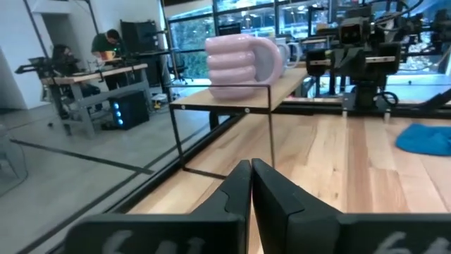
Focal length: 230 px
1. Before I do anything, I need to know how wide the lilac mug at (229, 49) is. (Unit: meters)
about 0.12 meters
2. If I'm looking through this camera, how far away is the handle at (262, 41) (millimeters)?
about 369 millimeters
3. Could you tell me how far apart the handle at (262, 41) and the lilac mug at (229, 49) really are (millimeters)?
about 56 millimeters
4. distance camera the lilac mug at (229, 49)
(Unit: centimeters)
about 38 centimeters
